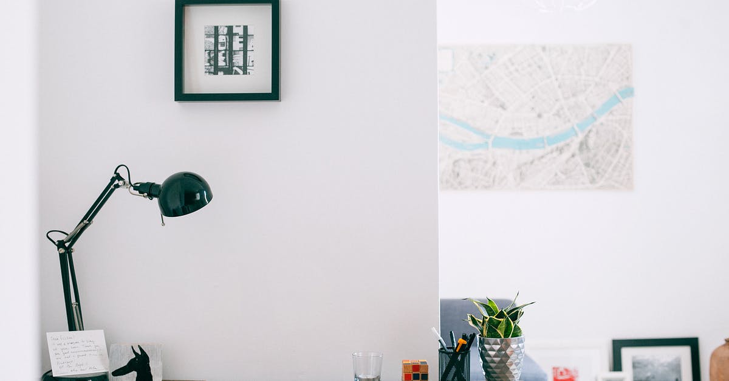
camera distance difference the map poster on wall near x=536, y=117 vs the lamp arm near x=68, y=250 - 4.0 feet.
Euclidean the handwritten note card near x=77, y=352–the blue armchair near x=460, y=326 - 5.0 feet.
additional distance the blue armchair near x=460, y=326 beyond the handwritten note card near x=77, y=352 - 3.5 feet.
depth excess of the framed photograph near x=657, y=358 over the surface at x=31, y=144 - 3.7 feet.
